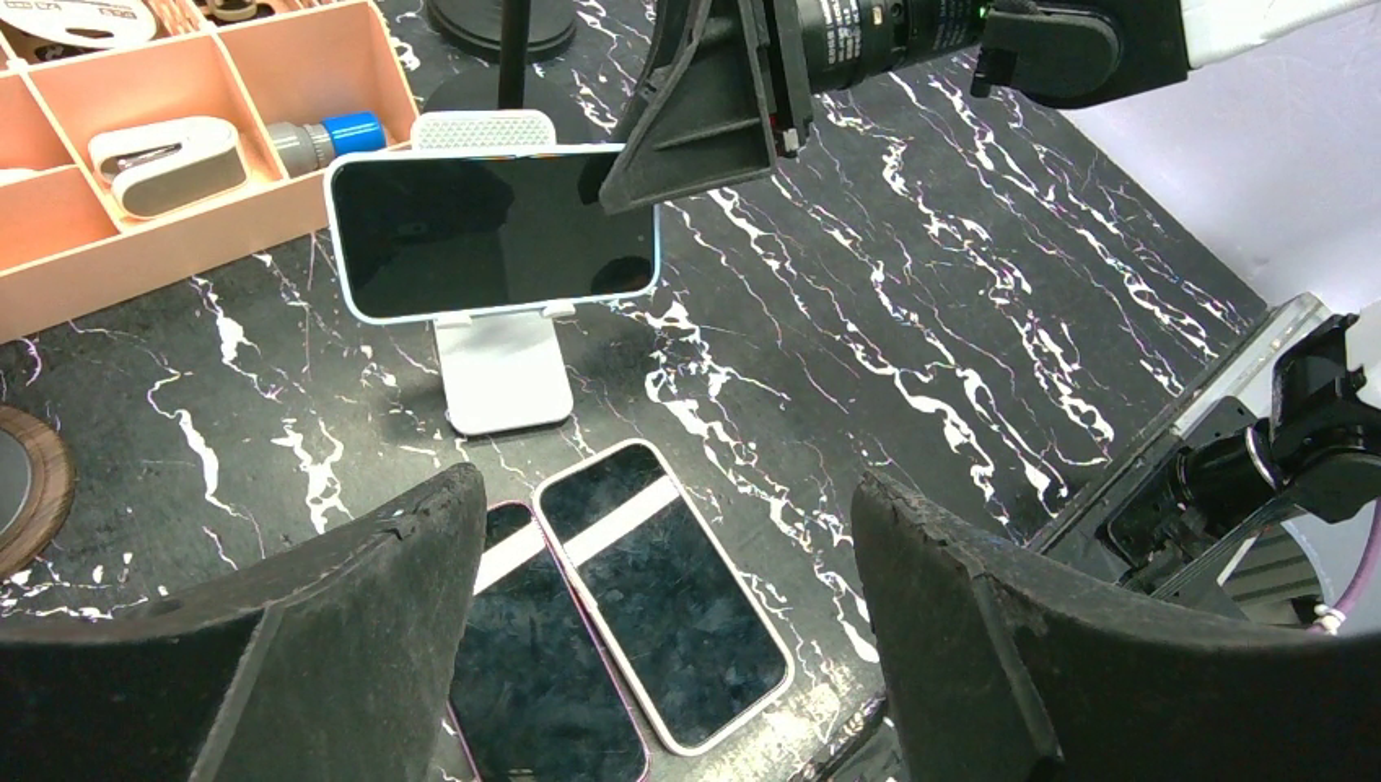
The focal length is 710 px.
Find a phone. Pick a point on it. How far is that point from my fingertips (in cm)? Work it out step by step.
Where the fingertips would meet: pixel (666, 481), depth ~ 14.9 cm
Phone: pixel (692, 639), depth ~ 34.4 cm
Ahead = object depth - fingertip depth = 34.4 - 14.9 = 19.5 cm
Right of the fingertips ~ 1.0 cm
Down from the fingertips ~ 10.1 cm
Total distance = sqrt(ahead**2 + right**2 + down**2) = sqrt(19.5**2 + 1.0**2 + 10.1**2) = 22.0 cm
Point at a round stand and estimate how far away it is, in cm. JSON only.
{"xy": [36, 463], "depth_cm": 31.1}
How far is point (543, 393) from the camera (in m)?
0.390
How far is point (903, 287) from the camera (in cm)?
51.0
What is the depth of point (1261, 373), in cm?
56.0
